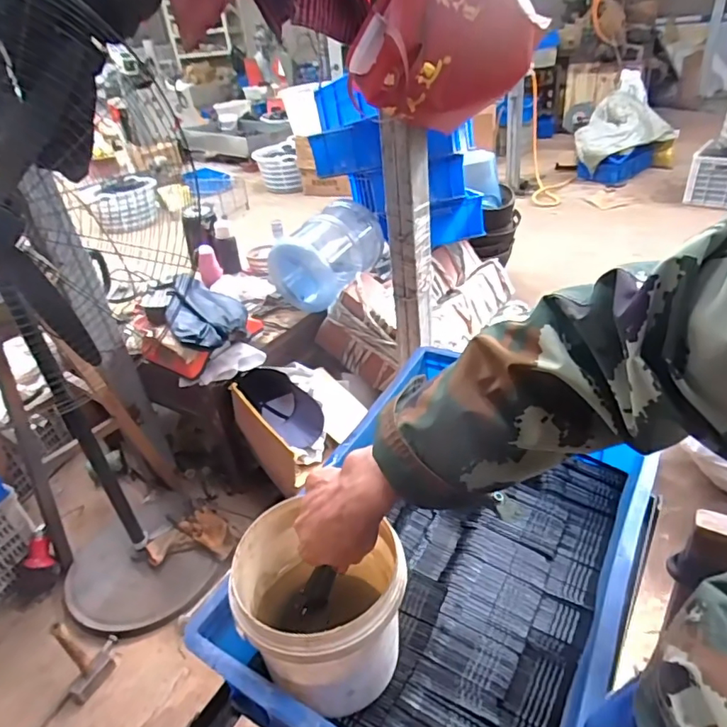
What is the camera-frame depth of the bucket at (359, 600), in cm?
50.3
